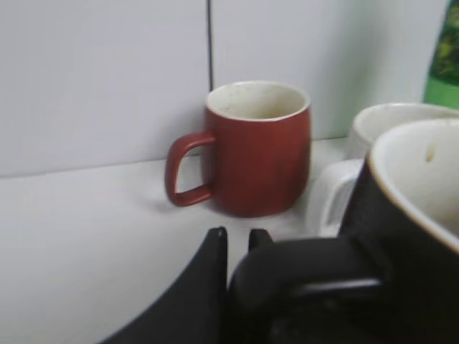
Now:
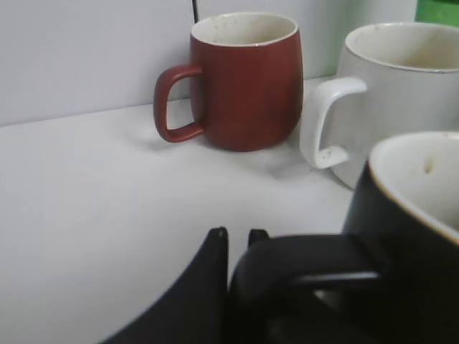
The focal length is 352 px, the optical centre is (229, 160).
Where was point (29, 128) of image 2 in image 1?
[40, 180]
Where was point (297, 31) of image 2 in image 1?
[309, 107]
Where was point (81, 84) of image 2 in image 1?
[95, 140]
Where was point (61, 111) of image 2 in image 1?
[73, 164]
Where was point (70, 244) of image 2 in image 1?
[70, 313]
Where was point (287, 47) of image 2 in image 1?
[298, 123]
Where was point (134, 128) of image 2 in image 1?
[143, 186]
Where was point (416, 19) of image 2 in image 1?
[423, 100]
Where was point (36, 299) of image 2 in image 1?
out of view
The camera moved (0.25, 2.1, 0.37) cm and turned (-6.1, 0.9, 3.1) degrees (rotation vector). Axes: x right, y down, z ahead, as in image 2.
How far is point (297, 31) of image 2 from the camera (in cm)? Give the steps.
Match in image 1: (309, 107)
Lens distortion: small
With the camera's turn undone = (309, 107) rotated by (6.1, -0.9, -3.1) degrees = (301, 64)
Disparity in y = 64 − 31 = 33 px
Pixels from centre = 64 − 160 = -96 px
Depth = (focal length × move down − pixels from centre × move ahead) / disparity = (352 × 2.1 − (-96) × 0.37) / 33 = (739.2 − (-35.52)) / 33 = 774.72 / 33 = 23.5 cm
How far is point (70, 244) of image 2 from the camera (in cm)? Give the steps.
Match in image 1: (70, 313)
Lens distortion: small
With the camera's turn undone = (70, 313) rotated by (6.1, -0.9, -3.1) degrees = (77, 279)
Disparity in y = 279 − 244 = 35 px
Pixels from centre = 279 − 160 = 119 px
Depth = (focal length × move down − pixels from centre × move ahead) / disparity = (352 × 2.1 − 119 × 0.37) / 35 = (739.2 − 44.03) / 35 = 695.17 / 35 = 19.9 cm
